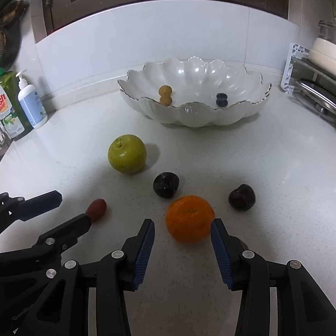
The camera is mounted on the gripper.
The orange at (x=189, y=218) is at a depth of 5.2 inches.
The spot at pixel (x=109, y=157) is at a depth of 7.5 inches.
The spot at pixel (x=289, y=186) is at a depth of 6.8 inches.
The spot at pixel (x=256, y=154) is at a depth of 8.5 inches.
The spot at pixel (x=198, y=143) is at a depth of 9.4 inches.
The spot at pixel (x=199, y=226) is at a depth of 5.1 inches.
